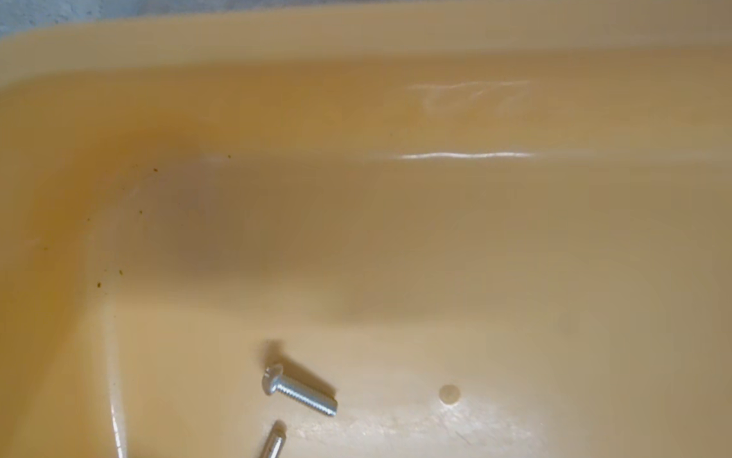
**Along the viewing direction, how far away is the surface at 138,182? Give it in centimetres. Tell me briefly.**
In camera coordinates, the surface at 138,182 has a depth of 11.1 centimetres.

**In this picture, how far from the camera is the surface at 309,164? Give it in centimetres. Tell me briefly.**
The surface at 309,164 has a depth from the camera of 11.5 centimetres.

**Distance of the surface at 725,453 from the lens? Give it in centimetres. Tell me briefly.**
The distance from the camera to the surface at 725,453 is 14.2 centimetres.

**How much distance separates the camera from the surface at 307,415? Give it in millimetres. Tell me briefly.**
Measured from the camera, the surface at 307,415 is 129 millimetres away.

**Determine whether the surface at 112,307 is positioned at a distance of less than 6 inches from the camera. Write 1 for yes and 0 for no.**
1

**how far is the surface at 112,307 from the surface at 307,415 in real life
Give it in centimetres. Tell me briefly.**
The Euclidean distance from the surface at 307,415 to the surface at 112,307 measures 6.8 centimetres.

